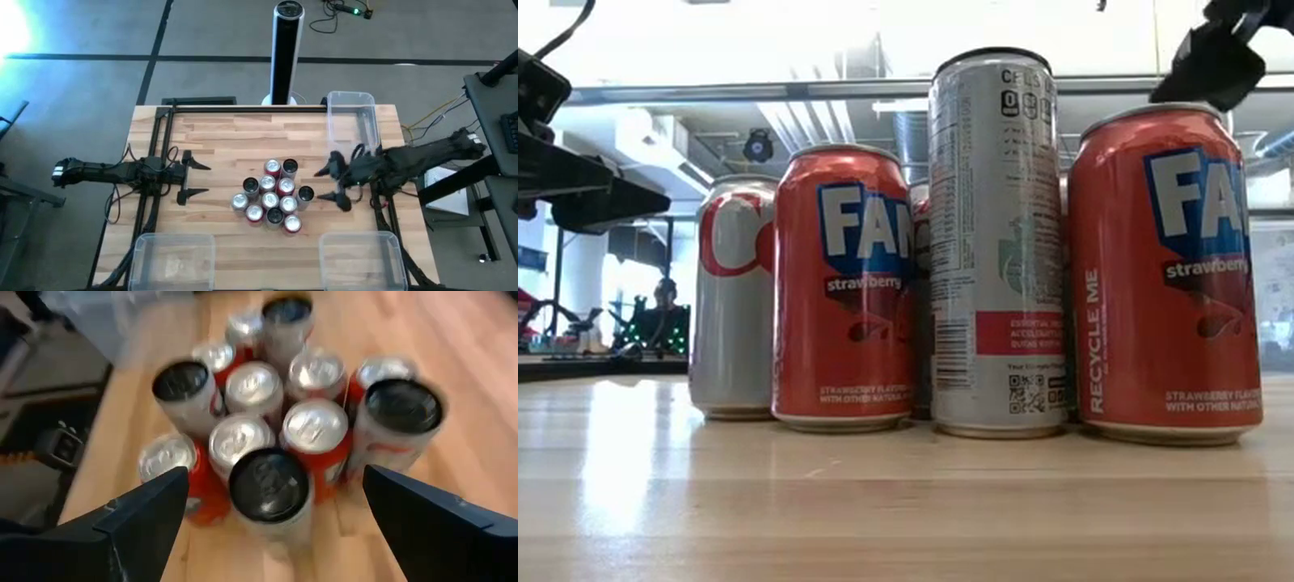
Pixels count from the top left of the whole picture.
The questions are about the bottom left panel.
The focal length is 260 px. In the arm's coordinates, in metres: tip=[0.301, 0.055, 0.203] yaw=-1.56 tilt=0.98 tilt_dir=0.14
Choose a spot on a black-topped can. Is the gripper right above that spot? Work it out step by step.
Black-topped can: at (269, 485)
Going straight down, the gripper lands at: (296, 528)
Gap right in the picture ≈ -0.016 m
Gap up in the picture ≈ 0.026 m
Picture right, in the arm's axes = (cos(yaw), sin(yaw)) = (cos(-1.56), sin(-1.56)) = (0.011, -1.000)
Picture up, in the arm's axes = (-sin(yaw), cos(yaw)) = (1.000, 0.011)
Move = gap right * picture right + gap up * picture up = -0.016 * (0.011, -1.000) + 0.026 * (1.000, 0.011) = (0.026, 0.016) m
Target = tip + move = (0.301, 0.055) + (0.026, 0.016) = (0.327, 0.071) m
Distance to move = sqrt(0.026^2 + 0.016^2) = 0.031 m
Lined up (within 0.02 m)? 0.031 >= 0.02, so no
